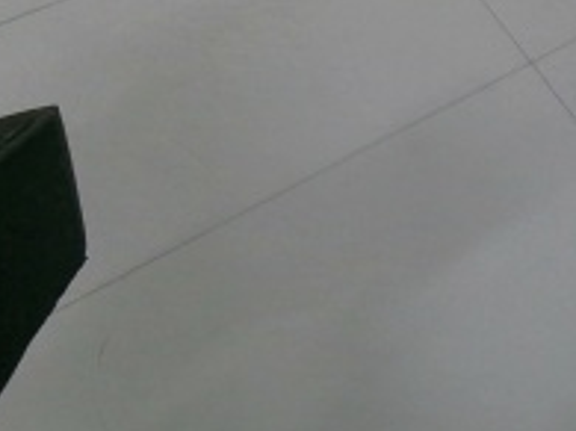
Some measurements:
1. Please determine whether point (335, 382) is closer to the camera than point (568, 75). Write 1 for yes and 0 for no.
1
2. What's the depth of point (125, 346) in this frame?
That's 176 mm.
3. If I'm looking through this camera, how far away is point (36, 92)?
201 mm or so.
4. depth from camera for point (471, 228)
Looks like 188 mm.
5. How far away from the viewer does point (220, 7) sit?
I'd estimate 213 mm.
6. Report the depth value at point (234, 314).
It's 179 mm away.
